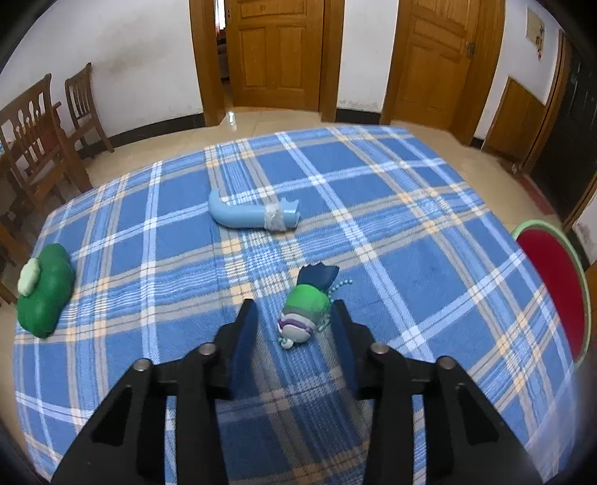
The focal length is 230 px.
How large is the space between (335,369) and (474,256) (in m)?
0.147

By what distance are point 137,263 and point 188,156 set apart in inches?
5.72

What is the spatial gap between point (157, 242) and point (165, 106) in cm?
183.0

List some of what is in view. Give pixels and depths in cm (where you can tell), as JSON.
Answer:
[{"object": "blue plaid tablecloth", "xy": [391, 231], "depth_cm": 16.5}, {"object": "light blue bent tube", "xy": [246, 216], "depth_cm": 15.4}, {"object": "red bin", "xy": [556, 294]}]

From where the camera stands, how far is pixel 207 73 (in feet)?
3.856

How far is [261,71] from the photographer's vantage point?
1.456m

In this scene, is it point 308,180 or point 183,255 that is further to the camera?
point 308,180

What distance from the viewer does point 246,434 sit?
0.282 ft

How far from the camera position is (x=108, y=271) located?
140mm

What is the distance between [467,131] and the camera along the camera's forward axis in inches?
57.72

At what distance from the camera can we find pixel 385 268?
146mm

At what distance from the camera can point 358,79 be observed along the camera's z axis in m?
1.241

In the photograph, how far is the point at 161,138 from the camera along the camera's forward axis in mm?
1483

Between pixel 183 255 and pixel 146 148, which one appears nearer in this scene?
pixel 183 255

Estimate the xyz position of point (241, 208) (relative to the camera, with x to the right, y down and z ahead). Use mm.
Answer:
(-38, -27, 155)

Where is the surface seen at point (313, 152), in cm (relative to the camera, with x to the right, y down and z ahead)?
(1.9, -10.0, 23.0)

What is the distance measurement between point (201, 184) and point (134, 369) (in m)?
0.178

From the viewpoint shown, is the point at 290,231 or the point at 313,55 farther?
the point at 313,55
